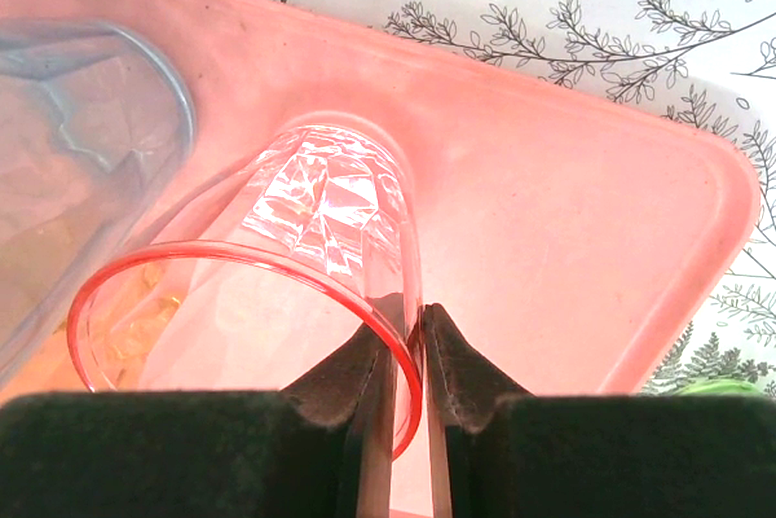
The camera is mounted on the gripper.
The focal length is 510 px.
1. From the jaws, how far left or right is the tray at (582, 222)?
65 millimeters right
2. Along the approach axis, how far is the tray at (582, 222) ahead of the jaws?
About 52 millimeters
